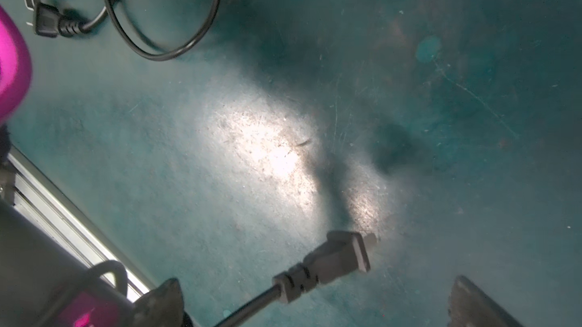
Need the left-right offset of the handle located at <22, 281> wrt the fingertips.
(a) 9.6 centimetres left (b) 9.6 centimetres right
a

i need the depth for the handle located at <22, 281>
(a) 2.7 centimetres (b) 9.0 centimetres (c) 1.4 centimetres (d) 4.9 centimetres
b

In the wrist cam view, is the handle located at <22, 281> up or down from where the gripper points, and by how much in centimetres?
0.9 centimetres up.

